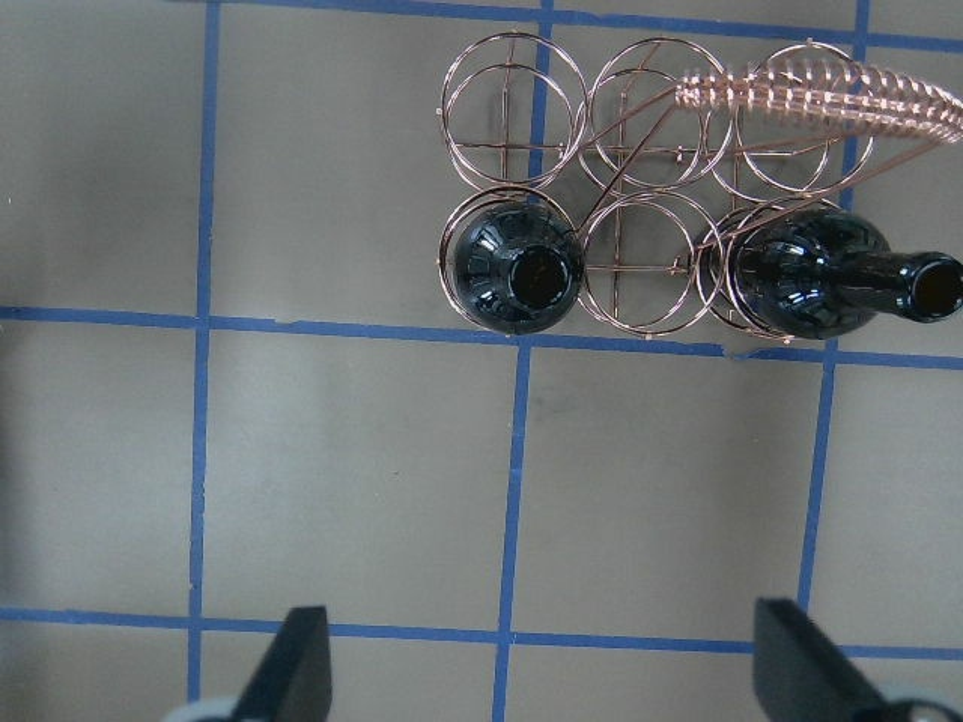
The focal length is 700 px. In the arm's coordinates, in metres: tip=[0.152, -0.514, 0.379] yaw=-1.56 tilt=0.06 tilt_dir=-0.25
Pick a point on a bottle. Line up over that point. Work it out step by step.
Bottle: at (519, 266)
Where the gripper would land: (495, 418)
Error right in the image ≈ 0.004 m
Error up in the image ≈ 0.091 m
Image right, in the arm's axes = (cos(yaw), sin(yaw)) = (cos(-1.56), sin(-1.56)) = (0.011, -1.000)
Image up, in the arm's axes = (-sin(yaw), cos(yaw)) = (1.000, 0.011)
Move = error right * image right + error up * image up = 0.004 * (0.011, -1.000) + 0.091 * (1.000, 0.011) = (0.091, -0.003) m
Goal = tip + move = (0.152, -0.514) + (0.091, -0.003) = (0.243, -0.517) m
Distance to move = sqrt(0.091^2 + (-0.003)^2) = 0.091 m
Lined up to begin with (within 0.02 m)? 0.091 >= 0.02, so no
